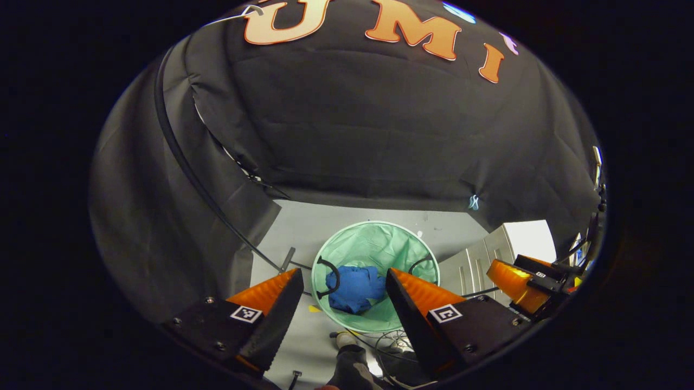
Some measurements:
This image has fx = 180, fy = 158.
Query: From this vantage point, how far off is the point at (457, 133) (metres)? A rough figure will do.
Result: About 0.54 metres.
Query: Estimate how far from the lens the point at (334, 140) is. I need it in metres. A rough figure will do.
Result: About 0.62 metres.
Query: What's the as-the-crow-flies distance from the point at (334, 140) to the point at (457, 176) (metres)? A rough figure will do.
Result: About 0.65 metres.
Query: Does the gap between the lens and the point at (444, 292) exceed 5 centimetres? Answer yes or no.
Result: Yes.
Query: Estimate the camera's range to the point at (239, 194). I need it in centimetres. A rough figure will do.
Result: About 72 centimetres.
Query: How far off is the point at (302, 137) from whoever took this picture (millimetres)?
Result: About 608 millimetres.
